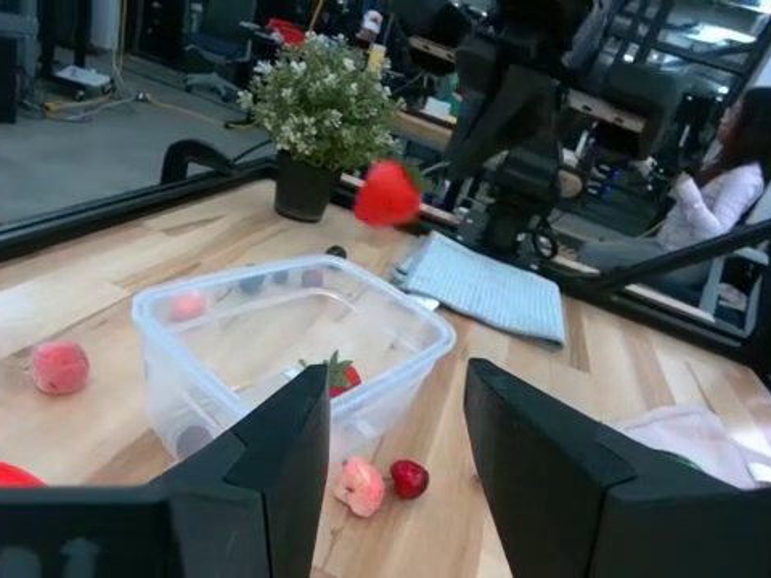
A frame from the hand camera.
[request] Which way in the frame, right or left, does the tub at (294, 347) need to be nudged to align with the gripper?
(1) left
(2) right
[reply] 2
[request] To bring the tub at (294, 347) to the pink berry, should the robot move it toward the left or the right side of the image?
(1) left
(2) right
[reply] 1
